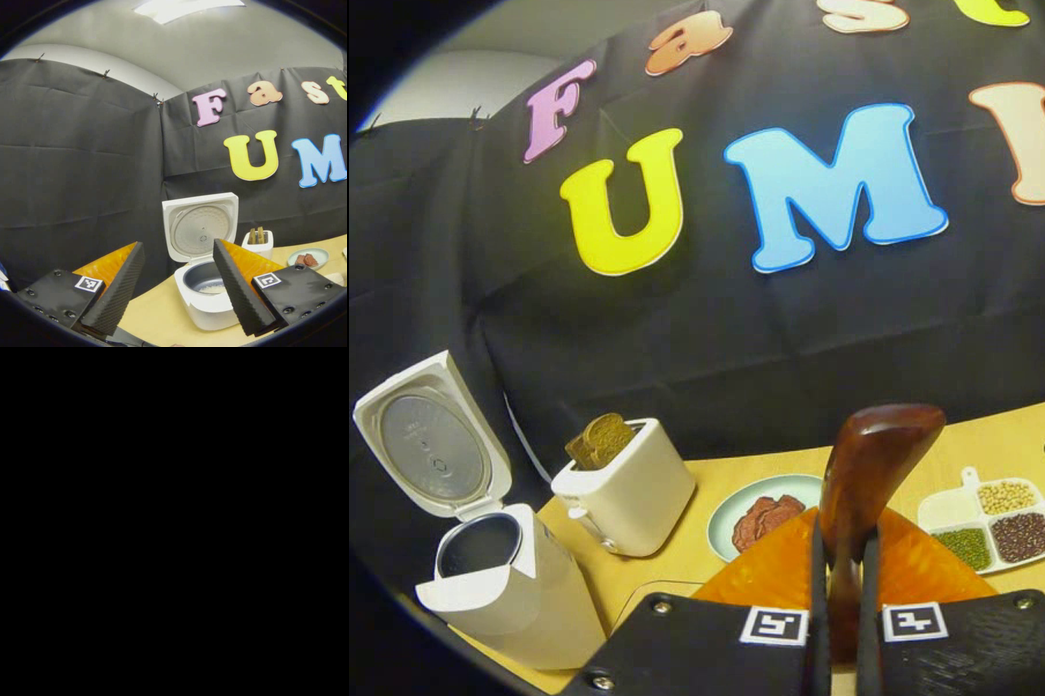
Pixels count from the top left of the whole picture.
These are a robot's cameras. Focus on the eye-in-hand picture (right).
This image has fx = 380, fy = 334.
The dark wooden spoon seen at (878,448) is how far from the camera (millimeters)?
About 79 mm.
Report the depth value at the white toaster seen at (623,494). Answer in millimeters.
About 509 mm.
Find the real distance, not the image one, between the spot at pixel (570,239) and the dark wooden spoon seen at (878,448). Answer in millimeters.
About 849 mm.
